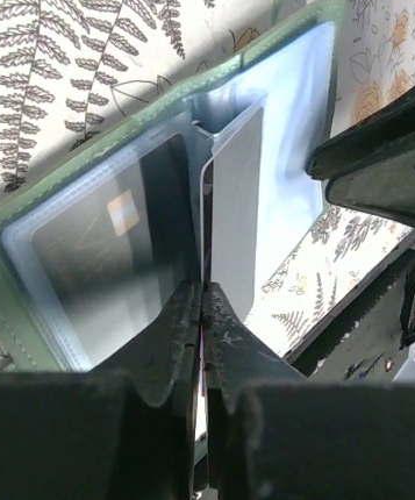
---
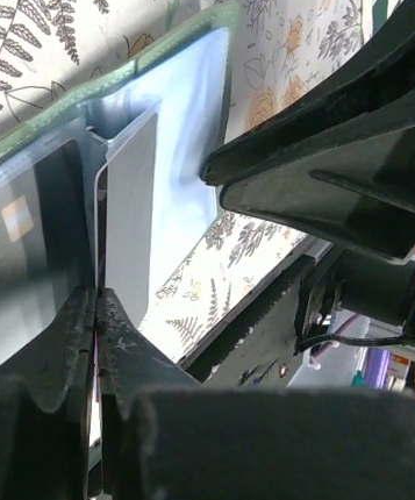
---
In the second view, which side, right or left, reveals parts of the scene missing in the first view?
Right.

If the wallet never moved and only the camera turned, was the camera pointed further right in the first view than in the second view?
No.

